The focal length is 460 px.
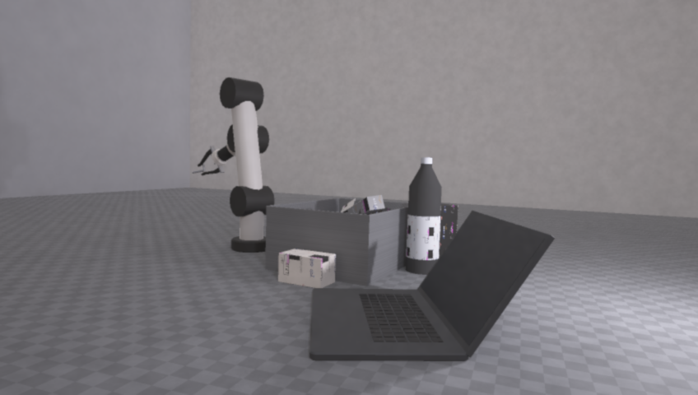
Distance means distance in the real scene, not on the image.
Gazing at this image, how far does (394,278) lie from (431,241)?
14.5cm

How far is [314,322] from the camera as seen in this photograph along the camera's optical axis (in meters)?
0.80

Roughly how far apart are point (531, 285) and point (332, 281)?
494 mm

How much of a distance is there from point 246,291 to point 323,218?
25.7 centimetres

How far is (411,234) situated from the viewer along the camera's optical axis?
4.077 ft

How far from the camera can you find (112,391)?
0.57 metres

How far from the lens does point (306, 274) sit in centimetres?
107.4

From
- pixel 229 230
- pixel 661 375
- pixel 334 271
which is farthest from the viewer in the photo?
pixel 229 230

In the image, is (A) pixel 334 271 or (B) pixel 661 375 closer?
(B) pixel 661 375

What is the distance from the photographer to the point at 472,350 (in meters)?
0.69

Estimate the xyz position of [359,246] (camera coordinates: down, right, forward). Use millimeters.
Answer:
(117, 25, 1101)

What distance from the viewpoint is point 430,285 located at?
982 mm

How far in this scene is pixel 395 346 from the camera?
27.87 inches

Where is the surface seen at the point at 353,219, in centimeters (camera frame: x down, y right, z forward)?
(5.2, 1.1, 110.5)

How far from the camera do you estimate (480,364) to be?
2.235ft

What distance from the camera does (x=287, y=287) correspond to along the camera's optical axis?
1063 millimetres

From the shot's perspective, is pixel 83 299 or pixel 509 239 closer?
pixel 509 239

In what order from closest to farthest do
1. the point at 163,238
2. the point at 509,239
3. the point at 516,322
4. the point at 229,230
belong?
the point at 509,239, the point at 516,322, the point at 163,238, the point at 229,230

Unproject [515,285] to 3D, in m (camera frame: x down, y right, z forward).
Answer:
(0.130, 0.248, 0.687)

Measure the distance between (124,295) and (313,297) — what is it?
1.287ft

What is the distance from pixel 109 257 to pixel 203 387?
87.6 cm

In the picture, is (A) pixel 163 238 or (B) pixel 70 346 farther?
(A) pixel 163 238

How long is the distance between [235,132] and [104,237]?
63.1 cm
